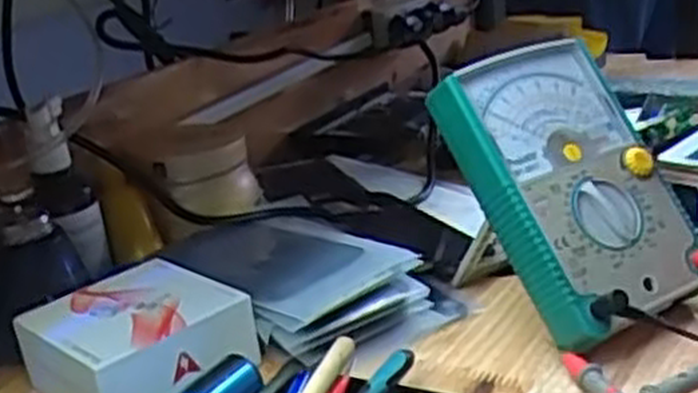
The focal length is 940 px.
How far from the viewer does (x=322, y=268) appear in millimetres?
567

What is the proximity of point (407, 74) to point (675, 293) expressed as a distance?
59.1 centimetres

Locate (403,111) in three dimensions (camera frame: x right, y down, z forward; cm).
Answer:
(5.7, -9.0, 99.2)

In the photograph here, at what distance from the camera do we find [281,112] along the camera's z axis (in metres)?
0.958

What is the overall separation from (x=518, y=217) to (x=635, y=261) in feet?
0.235

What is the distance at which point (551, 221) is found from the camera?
1.643ft

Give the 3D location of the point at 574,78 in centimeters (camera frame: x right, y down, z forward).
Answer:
(13.5, -7.1, 56.2)

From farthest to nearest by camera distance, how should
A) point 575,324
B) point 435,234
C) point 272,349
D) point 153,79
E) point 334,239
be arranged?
point 153,79, point 435,234, point 334,239, point 272,349, point 575,324

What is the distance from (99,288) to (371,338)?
0.172m

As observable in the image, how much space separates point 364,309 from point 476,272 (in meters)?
0.109

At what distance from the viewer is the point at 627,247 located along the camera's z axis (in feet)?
1.687

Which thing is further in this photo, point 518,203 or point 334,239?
point 334,239

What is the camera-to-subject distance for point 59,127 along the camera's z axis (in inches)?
25.13

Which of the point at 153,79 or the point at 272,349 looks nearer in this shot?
the point at 272,349

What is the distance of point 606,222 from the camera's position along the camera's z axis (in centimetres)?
51.3

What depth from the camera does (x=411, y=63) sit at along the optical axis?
1052 millimetres

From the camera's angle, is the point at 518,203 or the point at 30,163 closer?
the point at 518,203

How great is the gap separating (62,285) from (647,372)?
367 millimetres

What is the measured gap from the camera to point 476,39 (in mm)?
1172

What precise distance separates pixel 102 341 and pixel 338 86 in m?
0.584

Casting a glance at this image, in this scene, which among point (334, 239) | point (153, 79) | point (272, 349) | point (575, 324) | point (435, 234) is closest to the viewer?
point (575, 324)

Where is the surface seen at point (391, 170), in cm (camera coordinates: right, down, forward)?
(3.7, -2.3, 82.1)

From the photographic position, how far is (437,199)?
0.734 metres
